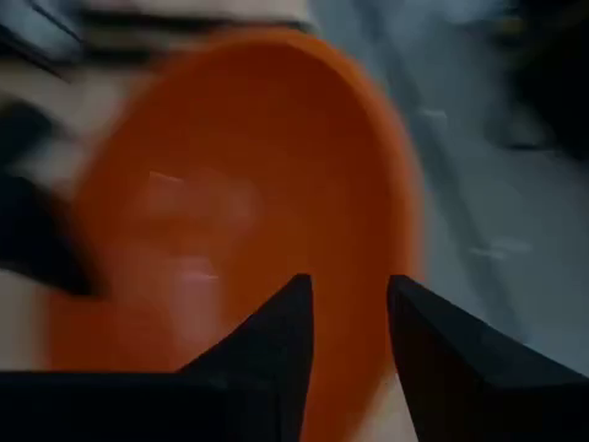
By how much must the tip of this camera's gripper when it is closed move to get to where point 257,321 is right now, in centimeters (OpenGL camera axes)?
(-2.2, 0.0, 3.2)

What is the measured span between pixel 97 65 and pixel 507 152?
206.4cm

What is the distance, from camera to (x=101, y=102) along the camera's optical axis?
1.378ft

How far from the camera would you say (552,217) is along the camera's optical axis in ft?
6.33

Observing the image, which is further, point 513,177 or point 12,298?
point 513,177

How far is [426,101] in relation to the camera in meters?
1.99

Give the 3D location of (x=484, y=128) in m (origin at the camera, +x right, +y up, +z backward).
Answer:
(0.990, 0.484, -2.040)

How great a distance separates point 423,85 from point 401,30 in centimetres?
38.1

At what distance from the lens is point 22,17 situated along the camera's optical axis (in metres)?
0.39

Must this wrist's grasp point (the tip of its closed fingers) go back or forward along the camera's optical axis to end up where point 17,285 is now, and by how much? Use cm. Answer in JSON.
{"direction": "forward", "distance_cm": 22.3}

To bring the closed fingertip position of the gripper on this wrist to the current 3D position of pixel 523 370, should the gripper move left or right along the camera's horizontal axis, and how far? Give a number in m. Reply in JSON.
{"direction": "right", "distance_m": 0.019}

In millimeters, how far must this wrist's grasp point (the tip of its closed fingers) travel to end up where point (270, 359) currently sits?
49

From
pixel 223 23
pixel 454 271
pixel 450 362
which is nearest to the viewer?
pixel 450 362

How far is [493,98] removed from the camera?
2168mm

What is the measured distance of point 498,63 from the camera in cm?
233.0

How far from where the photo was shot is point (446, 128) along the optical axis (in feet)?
6.41

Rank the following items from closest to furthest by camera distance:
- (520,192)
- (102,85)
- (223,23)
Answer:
(102,85), (223,23), (520,192)

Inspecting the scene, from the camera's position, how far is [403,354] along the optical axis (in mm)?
90

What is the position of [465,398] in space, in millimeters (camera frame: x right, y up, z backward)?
(27, -28, -62)

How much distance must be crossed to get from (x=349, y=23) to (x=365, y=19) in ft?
0.40

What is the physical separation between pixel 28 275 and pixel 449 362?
211 mm

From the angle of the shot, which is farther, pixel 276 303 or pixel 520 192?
pixel 520 192

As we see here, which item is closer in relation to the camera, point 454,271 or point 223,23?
point 223,23

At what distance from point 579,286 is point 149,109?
7.091ft

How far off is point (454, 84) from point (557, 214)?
0.86 m

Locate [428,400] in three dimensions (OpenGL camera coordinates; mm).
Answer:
(26, -35, -77)

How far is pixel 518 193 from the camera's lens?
1.92m
